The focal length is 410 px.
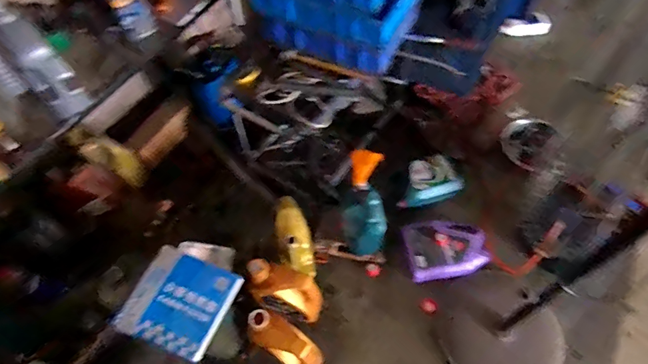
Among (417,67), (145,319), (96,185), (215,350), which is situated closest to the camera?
(145,319)

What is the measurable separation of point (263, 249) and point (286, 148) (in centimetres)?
41.0

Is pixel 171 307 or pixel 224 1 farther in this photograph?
pixel 224 1

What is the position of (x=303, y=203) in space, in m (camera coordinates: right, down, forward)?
(-0.084, 0.087, 1.643)

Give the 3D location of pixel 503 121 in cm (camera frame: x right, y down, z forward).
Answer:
(75.3, -25.3, 172.2)

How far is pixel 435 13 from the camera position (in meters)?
1.40

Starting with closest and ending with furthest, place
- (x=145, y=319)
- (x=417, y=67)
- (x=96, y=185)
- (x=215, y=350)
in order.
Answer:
(x=145, y=319) → (x=215, y=350) → (x=96, y=185) → (x=417, y=67)

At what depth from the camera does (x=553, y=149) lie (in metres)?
1.59

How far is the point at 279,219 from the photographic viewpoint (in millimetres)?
1317

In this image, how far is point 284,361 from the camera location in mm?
1151

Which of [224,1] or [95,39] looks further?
[224,1]

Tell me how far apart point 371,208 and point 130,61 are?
0.94 metres

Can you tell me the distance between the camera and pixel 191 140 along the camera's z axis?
182.0 centimetres

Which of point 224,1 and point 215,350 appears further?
point 224,1

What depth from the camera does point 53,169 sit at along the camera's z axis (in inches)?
58.37

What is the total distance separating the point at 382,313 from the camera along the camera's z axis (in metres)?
1.43

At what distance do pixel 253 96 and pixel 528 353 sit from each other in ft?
3.83

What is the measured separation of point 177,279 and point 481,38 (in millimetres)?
1258

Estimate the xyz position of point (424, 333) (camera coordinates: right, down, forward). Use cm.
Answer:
(34.0, 51.3, 139.0)

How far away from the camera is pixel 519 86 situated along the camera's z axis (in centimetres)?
197.8

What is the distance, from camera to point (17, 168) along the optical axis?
1.10 meters

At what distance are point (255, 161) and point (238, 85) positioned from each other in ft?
1.57

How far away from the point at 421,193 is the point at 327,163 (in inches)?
15.11
